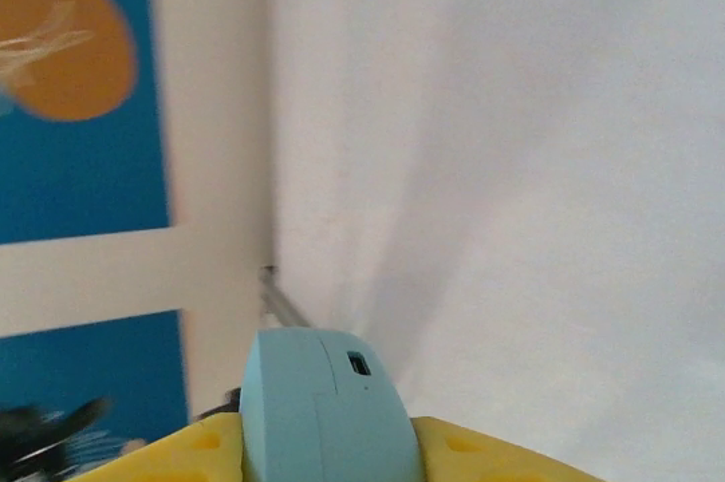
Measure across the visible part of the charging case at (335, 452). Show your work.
Real size ≈ 2.5 cm
Edge pixels: (246, 456), (418, 450)
Apparent size = √((418 - 246)² + (456 - 450)²) = 172 px
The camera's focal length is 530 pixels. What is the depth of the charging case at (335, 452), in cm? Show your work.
Distance = focal length · real size / apparent size = 530 · 2.5 / 172 = 7.7 cm
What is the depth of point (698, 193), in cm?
20.5
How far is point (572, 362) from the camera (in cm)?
27.2
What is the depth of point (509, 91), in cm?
29.0
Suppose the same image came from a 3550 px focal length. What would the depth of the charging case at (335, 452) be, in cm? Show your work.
Distance = focal length · real size / apparent size = 3550 · 2.5 / 172 = 51.6 cm
